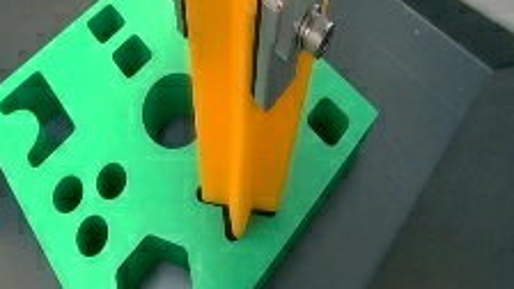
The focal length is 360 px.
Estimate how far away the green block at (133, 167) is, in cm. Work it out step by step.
True span ≈ 24.1 cm
Edge pixels: (11, 76), (270, 270)
Span in pixels = √((270 − 11)² + (270 − 76)²) = 324 px
Distance from the camera = focal length × true span / span in pixels = 360 × 24.1 / 324 = 26.8 cm
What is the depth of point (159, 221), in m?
0.247
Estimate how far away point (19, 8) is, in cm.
40.1
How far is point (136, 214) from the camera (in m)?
0.250
